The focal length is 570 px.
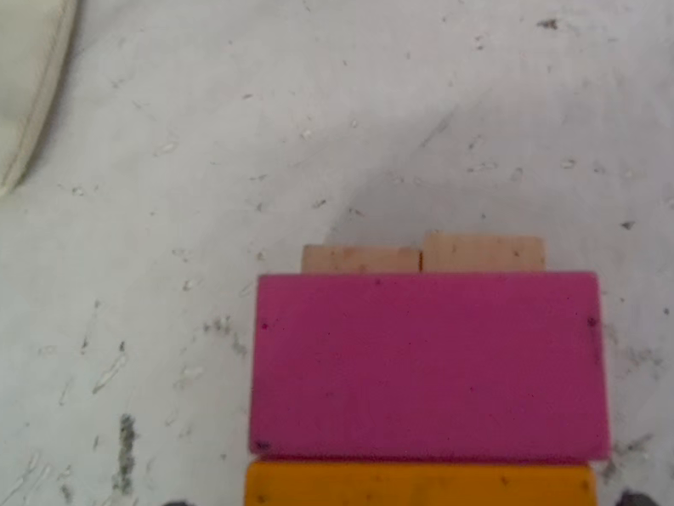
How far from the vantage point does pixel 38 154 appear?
154mm

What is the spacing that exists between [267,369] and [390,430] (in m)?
0.024

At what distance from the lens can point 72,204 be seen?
0.149 m

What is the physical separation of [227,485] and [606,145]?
11.0 centimetres

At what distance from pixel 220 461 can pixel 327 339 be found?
47 millimetres

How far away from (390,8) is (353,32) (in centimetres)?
1.1

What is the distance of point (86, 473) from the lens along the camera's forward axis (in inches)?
5.48

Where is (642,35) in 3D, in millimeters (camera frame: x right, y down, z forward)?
(73, -49, 126)

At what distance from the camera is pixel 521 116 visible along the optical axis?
0.129m

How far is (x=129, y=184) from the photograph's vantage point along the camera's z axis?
5.79 inches

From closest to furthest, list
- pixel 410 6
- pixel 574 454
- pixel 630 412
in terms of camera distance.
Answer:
1. pixel 574 454
2. pixel 630 412
3. pixel 410 6

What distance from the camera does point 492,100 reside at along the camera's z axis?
0.431 feet

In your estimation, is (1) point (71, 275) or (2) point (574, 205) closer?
(2) point (574, 205)

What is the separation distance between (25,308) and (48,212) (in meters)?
0.022

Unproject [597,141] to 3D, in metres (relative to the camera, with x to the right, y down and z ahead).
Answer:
(0.061, -0.024, 0.125)

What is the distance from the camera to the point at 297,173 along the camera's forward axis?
0.139 metres

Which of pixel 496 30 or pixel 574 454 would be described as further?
pixel 496 30

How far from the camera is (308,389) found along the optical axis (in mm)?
103

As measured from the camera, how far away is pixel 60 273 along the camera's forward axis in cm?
14.7

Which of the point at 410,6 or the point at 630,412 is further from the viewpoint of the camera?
the point at 410,6

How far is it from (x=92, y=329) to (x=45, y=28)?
72 mm

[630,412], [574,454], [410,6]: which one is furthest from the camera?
[410,6]

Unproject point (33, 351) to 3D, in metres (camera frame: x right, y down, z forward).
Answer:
(-0.070, 0.021, 0.146)
